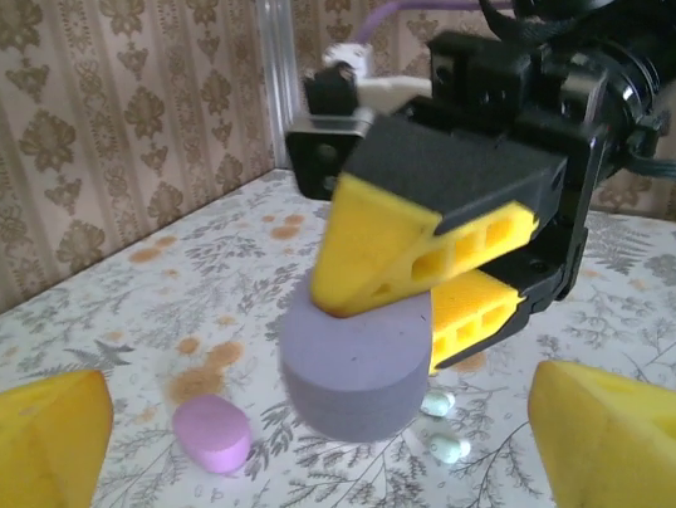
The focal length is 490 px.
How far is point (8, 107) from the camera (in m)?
0.52
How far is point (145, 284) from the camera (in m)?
0.56
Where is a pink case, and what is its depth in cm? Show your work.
Pixel: (214, 433)
Endpoints: (178, 406), (245, 457)
Apparent span = √((245 - 178)² + (457 - 406)²) = 84 px
Physical span ≈ 6.0 cm
Depth = focal length × physical span / apparent span = 490 × 6.0 / 84 = 35.0 cm
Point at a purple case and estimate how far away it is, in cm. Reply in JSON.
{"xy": [354, 374], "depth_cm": 11.7}
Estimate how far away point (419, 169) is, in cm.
13.8
